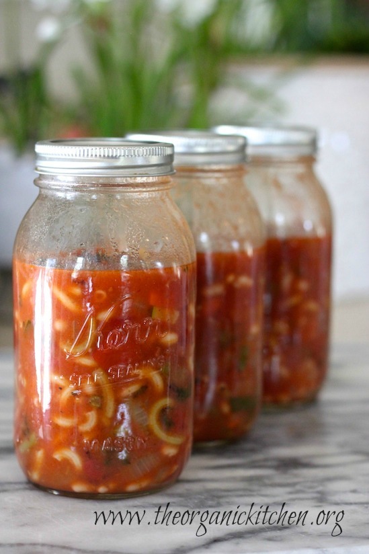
Given pixel (289, 288) and the silver metal lid at (103, 156), return the one farther from the camera. -> pixel (289, 288)
How far back from the lens is the glass jar at (105, 321)? -> ~61.7 cm
Depth estimate for pixel (177, 373), please. -> ~64.7 cm
Please verify whether the lens is less than 20 cm from pixel (114, 179). -> no
